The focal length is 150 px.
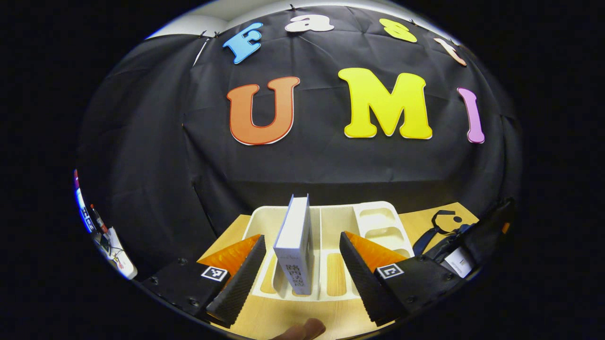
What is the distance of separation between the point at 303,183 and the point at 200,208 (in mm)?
559

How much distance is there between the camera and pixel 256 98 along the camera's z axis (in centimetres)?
46.4

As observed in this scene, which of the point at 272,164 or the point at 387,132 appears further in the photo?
the point at 272,164

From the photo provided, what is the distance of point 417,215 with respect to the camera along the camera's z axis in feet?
1.53

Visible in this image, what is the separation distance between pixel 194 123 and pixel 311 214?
2.120ft

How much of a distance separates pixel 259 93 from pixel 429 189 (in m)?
0.77

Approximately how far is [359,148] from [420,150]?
23.3 centimetres

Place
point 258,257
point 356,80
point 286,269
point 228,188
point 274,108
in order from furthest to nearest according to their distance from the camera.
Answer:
point 228,188
point 274,108
point 356,80
point 286,269
point 258,257

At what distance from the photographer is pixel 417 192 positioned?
17.72 inches

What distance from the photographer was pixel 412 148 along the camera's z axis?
15.84 inches

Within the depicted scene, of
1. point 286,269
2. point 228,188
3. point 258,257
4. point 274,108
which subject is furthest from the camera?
point 228,188

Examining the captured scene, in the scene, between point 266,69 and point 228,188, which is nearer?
point 266,69

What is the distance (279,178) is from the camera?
525 millimetres

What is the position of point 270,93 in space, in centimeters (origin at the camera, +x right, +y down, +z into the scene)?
(-11.3, -31.4, 45.4)

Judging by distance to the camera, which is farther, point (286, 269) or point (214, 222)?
point (214, 222)

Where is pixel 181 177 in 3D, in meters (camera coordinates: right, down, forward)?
(-0.565, 0.030, 0.532)

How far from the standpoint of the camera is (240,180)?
55.8 centimetres

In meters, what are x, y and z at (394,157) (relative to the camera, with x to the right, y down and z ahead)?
(0.306, -0.053, 0.427)

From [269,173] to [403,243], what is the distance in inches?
18.51

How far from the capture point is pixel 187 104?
1.604 ft

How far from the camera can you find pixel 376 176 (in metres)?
0.46

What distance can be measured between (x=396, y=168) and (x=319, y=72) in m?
0.45

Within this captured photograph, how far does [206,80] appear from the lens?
45.7 centimetres
